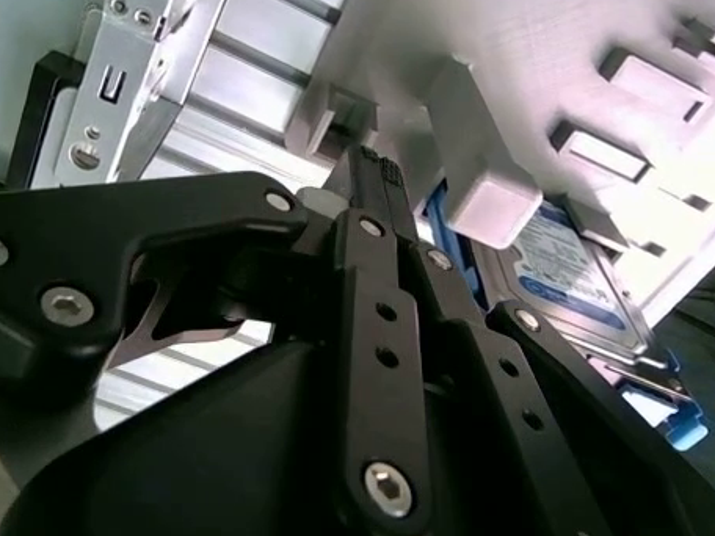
Is point (239, 90) further away from the camera than point (640, 456)?
[1] Yes
[2] No

1

which is deeper point (537, 162) or point (72, 265)
[1] point (72, 265)
[2] point (537, 162)

2

camera to point (253, 66) distance pls
[1] 23 in
[2] 13 in

2

Find the depth of point (118, 516).
[1] 2 in
[2] 5 in

1

